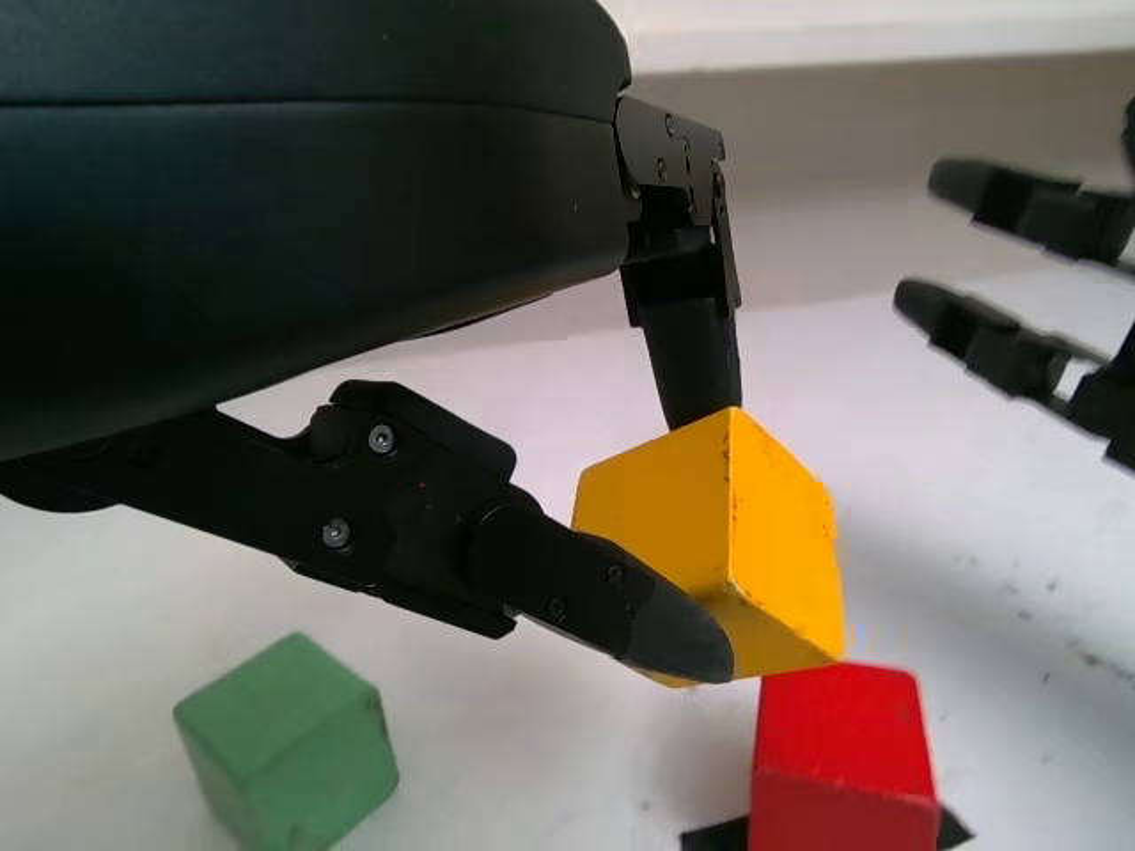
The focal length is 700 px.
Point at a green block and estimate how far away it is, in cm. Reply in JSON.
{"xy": [288, 741], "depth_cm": 19.2}
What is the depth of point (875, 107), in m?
0.52
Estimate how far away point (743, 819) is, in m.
0.21
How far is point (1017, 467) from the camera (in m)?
0.37
